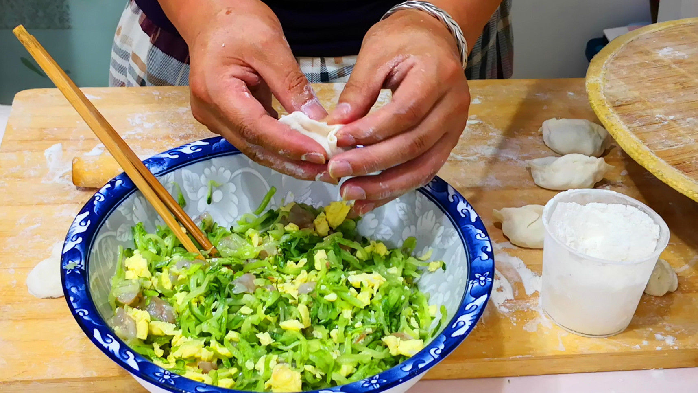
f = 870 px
> how long the small dough piece located at x=568, y=171 is in cm? Answer in JSON.
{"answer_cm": 6.3}
> For a two-finger grasp, how wide is the plastic cup of flour located at x=594, y=277 in cm? Answer in JSON.
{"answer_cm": 9.2}
> Could you figure out which of the plastic cup of flour located at x=594, y=277 and the small dough piece located at x=568, y=171 is farther away? Answer in JSON.
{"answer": "small dough piece"}
